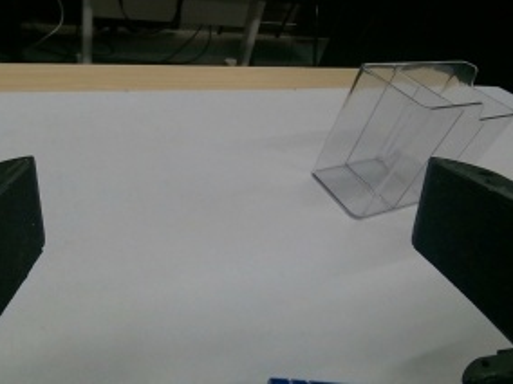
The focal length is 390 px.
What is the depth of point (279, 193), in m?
0.309
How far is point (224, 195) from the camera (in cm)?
29.5
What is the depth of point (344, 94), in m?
0.478
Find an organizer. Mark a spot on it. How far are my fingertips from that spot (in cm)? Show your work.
Where the fingertips would meet: pixel (235, 193), depth ≈ 11.4 cm
Organizer: pixel (416, 116), depth ≈ 24.6 cm
Forward = object depth − fingertip depth = 24.6 − 11.4 = 13.2 cm
Right of the fingertips ≈ 12.5 cm
Down from the fingertips ≈ -4.0 cm
Straight-line distance = √(forward² + right² + down²) = √(13.2² + 12.5² + (-4.0)²) = 18.6 cm
